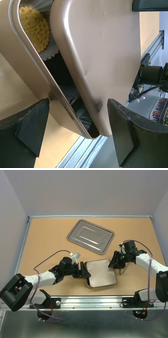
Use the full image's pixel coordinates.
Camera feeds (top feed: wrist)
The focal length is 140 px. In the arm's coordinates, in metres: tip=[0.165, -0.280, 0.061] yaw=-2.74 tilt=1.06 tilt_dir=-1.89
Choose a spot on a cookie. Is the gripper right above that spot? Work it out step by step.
Cookie: pixel (35, 28)
Where the gripper would land: (78, 100)
Offset right in the picture ≈ -0.023 m
Offset up in the picture ≈ 0.077 m
Picture right, in the arm's axes = (cos(yaw), sin(yaw)) = (cos(-2.74), sin(-2.74)) = (-0.920, -0.391)
Picture up, in the arm's axes = (-sin(yaw), cos(yaw)) = (0.391, -0.920)
Move = offset right * picture right + offset up * picture up = -0.023 * (-0.920, -0.391) + 0.077 * (0.391, -0.920) = (0.051, -0.062) m
Goal = tip + move = (0.165, -0.280) + (0.051, -0.062) = (0.216, -0.342) m
Distance to move = sqrt(0.051^2 + (-0.062)^2) = 0.080 m
Lined up (within 0.02 m)? 0.080 >= 0.02, so no
